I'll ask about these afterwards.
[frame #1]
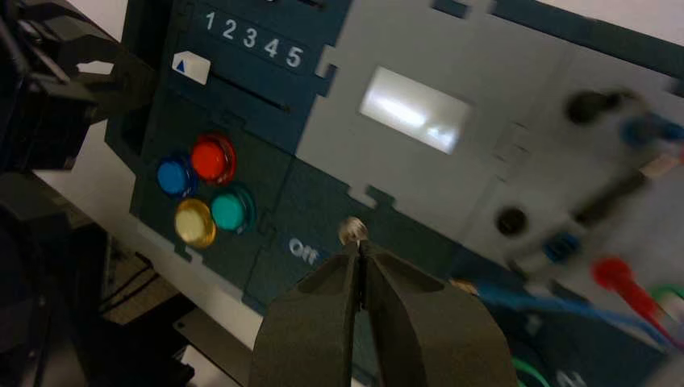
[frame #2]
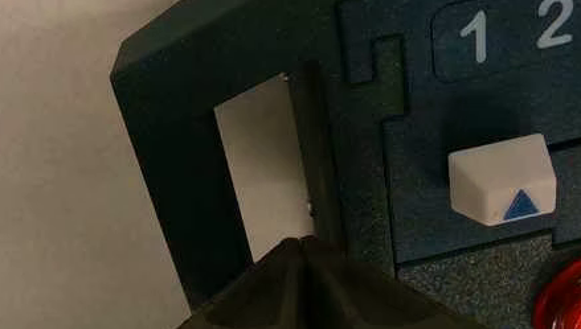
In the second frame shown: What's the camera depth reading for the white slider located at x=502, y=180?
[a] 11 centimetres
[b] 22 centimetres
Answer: [a] 11 centimetres
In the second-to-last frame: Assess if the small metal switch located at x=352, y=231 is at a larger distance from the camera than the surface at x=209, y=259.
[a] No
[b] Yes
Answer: [a] No
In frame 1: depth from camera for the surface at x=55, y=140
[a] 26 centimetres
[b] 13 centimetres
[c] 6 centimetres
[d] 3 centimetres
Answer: [b] 13 centimetres
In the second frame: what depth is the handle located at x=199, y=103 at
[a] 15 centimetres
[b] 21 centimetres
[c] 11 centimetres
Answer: [c] 11 centimetres
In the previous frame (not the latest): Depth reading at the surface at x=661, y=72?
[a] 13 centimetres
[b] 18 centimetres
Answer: [a] 13 centimetres
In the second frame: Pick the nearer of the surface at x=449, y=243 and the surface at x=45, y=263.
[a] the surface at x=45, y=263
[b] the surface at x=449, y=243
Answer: [b] the surface at x=449, y=243
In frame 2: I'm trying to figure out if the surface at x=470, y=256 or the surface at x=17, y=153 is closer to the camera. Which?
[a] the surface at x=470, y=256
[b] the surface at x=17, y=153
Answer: [a] the surface at x=470, y=256
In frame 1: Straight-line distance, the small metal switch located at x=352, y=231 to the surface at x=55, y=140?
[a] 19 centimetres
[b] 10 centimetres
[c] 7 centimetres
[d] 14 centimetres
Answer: [d] 14 centimetres
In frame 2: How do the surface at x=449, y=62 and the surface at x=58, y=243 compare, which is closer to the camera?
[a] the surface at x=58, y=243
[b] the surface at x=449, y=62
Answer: [b] the surface at x=449, y=62
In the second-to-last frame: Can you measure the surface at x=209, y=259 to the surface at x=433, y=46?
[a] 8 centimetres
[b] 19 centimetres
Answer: [b] 19 centimetres
